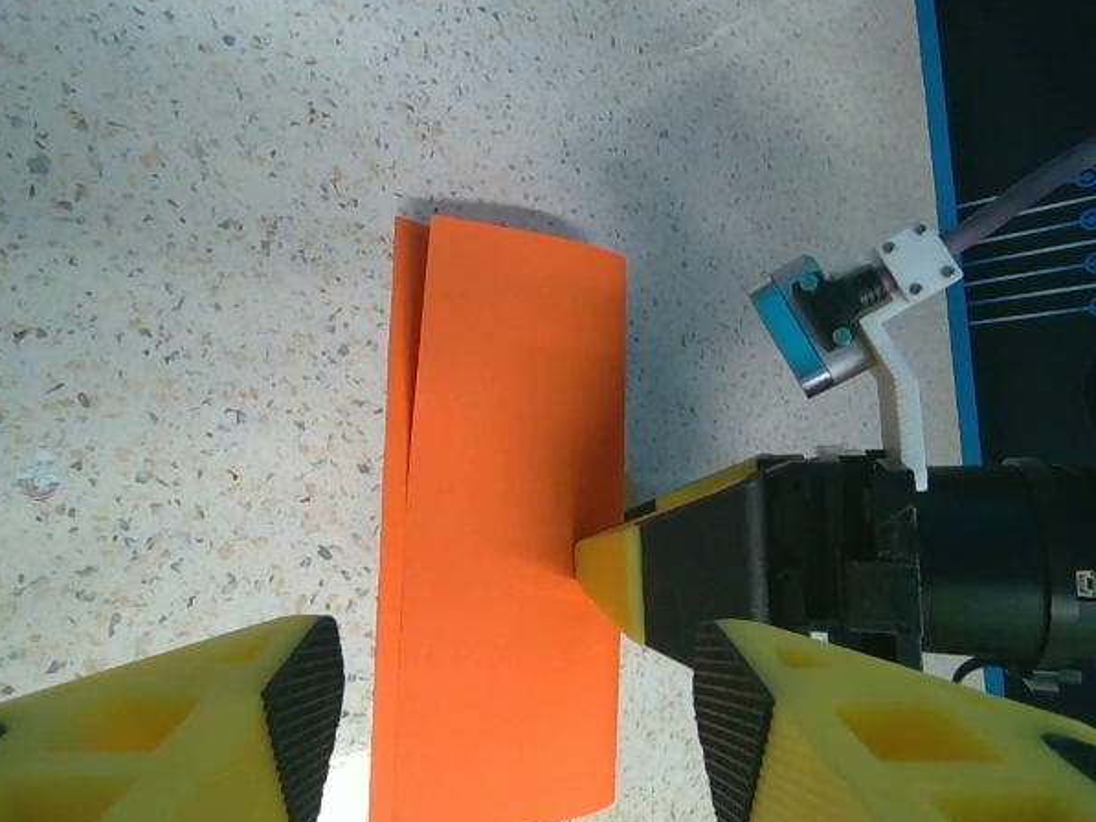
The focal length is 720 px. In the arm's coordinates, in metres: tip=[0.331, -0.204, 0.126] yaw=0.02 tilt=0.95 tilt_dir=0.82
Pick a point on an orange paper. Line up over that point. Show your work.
Orange paper: pixel (498, 657)
Going straight down, the gripper lands at: (196, 578)
Error right in the picture ≈ 0.094 m
Error up in the picture ≈ -0.031 m
Picture right, in the arm's axes = (cos(yaw), sin(yaw)) = (cos(0.02), sin(0.02)) = (1.000, 0.020)
Picture up, in the arm's axes = (-sin(yaw), cos(yaw)) = (-0.020, 1.000)
Move = error right × picture right + error up × picture up = 0.094 × (1.000, 0.020) + (-0.031) × (-0.020, 1.000) = (0.095, -0.029) m
New position = tip + move = (0.331, -0.204) + (0.095, -0.029) = (0.426, -0.233) m
Length of the move = √(0.095² + (-0.029)²) = 0.099 m
Lined up to begin with (within 0.02 m)? 0.099 ≥ 0.02, so no
